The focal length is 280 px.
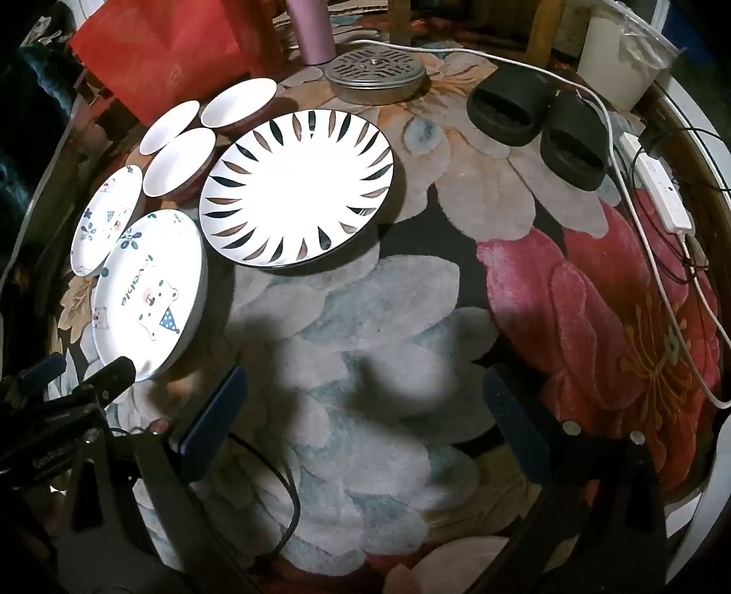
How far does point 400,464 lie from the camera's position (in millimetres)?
186

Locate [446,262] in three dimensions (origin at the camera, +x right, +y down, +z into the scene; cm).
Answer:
(7.4, -2.5, 23.3)

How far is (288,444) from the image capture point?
19.8cm

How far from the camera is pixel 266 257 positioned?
0.24 metres

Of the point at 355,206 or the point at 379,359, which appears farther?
the point at 355,206

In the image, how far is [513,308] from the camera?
21.5cm

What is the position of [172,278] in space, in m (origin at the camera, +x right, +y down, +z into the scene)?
(-0.199, -0.013, 0.248)

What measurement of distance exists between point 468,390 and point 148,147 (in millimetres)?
513

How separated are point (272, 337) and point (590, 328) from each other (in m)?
0.29

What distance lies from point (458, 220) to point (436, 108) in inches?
7.09

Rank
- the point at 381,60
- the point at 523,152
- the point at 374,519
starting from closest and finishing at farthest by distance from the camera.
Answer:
the point at 374,519
the point at 523,152
the point at 381,60

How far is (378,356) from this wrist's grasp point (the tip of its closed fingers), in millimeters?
88

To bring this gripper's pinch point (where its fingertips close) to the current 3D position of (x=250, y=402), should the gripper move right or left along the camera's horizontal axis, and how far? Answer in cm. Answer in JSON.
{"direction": "left", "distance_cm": 9.5}

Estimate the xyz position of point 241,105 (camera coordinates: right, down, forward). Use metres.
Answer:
(-0.172, -0.266, 0.311)

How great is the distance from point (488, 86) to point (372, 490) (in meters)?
0.46

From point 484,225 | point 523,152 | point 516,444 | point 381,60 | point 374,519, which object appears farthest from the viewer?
point 381,60

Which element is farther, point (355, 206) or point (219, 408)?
point (355, 206)

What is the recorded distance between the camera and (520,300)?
0.710 feet

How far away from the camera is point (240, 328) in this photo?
9.19 inches

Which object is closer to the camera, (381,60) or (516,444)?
(516,444)

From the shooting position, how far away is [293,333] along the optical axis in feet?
0.75

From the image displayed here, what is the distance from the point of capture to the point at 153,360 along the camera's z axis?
221 millimetres

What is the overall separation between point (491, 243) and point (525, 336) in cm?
8.9

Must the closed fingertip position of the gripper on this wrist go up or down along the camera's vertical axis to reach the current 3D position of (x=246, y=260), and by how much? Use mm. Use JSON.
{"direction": "up", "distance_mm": 63}

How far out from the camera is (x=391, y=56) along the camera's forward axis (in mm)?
301

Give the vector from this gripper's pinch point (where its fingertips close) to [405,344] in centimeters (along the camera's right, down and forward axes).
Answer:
(3.3, 0.5, 8.7)

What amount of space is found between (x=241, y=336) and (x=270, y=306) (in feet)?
0.12
